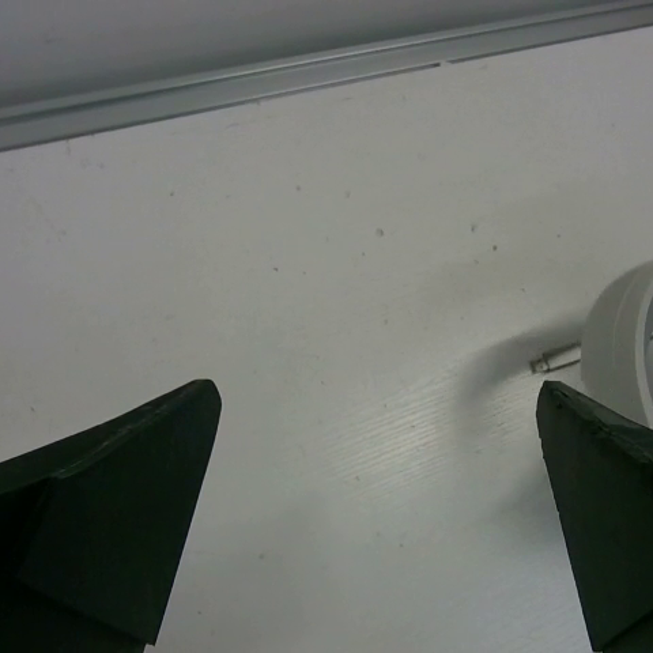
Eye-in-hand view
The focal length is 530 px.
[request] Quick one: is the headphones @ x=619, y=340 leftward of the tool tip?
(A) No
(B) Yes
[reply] A
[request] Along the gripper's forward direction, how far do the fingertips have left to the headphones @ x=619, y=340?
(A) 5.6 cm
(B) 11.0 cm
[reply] B
